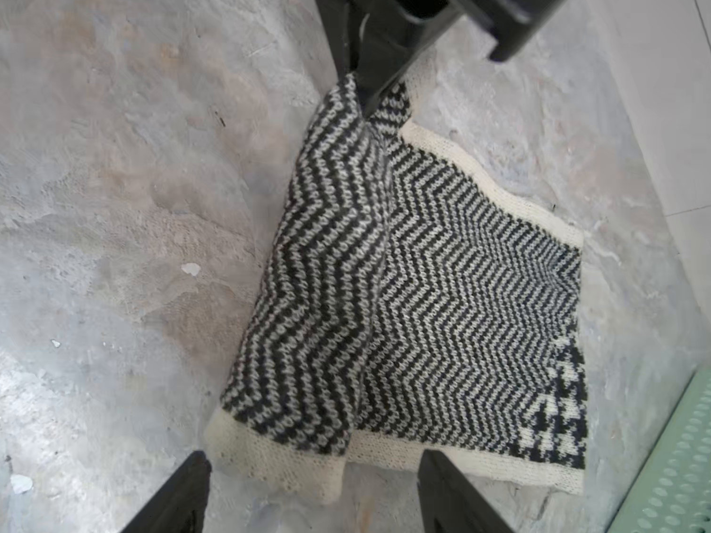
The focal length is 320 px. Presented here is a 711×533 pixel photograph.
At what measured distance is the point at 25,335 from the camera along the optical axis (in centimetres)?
12.1

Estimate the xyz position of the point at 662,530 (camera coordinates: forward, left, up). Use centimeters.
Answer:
(31.8, -27.5, -22.4)

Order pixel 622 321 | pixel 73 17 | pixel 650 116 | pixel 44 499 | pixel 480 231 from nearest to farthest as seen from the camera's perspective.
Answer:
1. pixel 44 499
2. pixel 73 17
3. pixel 480 231
4. pixel 622 321
5. pixel 650 116

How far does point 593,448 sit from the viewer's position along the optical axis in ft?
1.100

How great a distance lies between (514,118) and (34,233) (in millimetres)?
386

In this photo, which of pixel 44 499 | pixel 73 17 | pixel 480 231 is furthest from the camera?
pixel 480 231

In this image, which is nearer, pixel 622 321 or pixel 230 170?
pixel 230 170

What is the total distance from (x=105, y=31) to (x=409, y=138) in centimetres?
19.9

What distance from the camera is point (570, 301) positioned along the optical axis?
34.3 cm

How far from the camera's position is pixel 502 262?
0.955ft

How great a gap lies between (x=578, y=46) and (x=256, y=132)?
1.463 ft

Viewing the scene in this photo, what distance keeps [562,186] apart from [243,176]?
0.340 m

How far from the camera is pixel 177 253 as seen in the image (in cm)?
15.7

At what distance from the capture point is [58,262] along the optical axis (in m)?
0.130

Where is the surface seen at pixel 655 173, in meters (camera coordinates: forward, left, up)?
(0.503, -0.418, 0.122)

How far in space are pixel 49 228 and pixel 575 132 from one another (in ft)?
1.603

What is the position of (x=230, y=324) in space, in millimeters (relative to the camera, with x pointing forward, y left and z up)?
(168, 69, -30)

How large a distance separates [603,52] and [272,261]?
542mm

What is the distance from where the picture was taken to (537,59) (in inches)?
14.84

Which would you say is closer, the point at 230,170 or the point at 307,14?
the point at 230,170

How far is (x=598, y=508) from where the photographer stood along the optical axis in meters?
0.330

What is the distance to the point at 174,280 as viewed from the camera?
0.155 m

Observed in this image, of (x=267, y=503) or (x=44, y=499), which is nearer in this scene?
(x=44, y=499)
